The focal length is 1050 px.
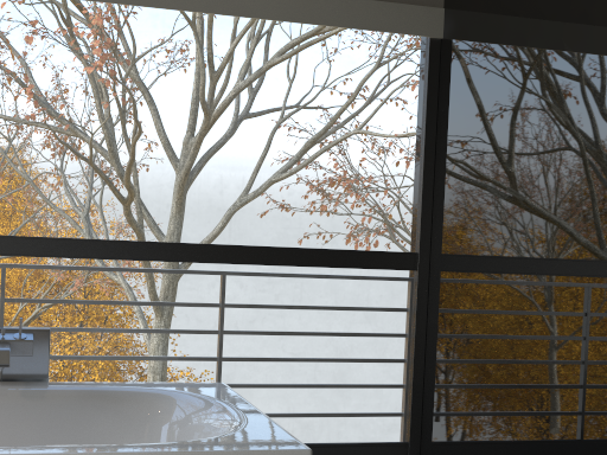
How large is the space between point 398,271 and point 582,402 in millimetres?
3514

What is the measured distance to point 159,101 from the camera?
6.86 m

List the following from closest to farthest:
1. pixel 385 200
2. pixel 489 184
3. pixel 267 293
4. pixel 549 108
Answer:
pixel 549 108
pixel 489 184
pixel 267 293
pixel 385 200

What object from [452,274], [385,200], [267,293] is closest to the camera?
[452,274]

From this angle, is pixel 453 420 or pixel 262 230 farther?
pixel 262 230

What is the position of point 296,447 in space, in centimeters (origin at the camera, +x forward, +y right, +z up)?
(327, -2, -69)

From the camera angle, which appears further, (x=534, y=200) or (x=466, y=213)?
(x=466, y=213)

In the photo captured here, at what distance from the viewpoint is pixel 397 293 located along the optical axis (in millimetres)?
7370

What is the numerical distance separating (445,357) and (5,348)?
214cm

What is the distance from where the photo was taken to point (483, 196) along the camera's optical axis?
4.83m

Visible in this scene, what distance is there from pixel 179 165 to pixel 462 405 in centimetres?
1360

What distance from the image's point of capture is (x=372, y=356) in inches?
288

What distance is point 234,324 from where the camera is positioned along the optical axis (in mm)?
6823

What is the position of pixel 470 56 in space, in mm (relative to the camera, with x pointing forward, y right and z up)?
(5040, 798, 819)

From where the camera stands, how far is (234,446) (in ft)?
10.6

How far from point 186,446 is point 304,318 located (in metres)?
3.86

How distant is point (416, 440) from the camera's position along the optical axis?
212 inches

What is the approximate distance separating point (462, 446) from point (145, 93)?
14.3m

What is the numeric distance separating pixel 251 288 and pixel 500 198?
2.60 metres

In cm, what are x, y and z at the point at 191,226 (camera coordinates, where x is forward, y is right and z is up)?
(685, -73, 0)

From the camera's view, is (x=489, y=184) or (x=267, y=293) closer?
(x=489, y=184)

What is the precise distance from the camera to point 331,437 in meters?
7.08

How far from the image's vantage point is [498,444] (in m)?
4.56
